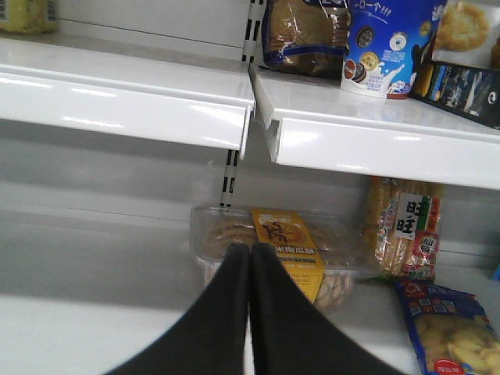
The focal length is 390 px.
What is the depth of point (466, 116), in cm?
30.9
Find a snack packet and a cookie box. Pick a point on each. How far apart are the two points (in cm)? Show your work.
Snack packet: at (454, 339), depth ~ 45.8 cm
Cookie box: at (217, 226), depth ~ 52.9 cm
Difference across the image ~ 30.9 cm
Depth difference = 52.9 - 45.8 = 7.1 cm
Total distance = sqrt(difference across the image**2 + depth difference**2) = sqrt(30.9**2 + 7.1**2) = 31.7 cm
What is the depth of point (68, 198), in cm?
65.5
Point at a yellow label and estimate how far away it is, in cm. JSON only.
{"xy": [282, 230], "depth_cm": 52.9}
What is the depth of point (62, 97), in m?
0.25
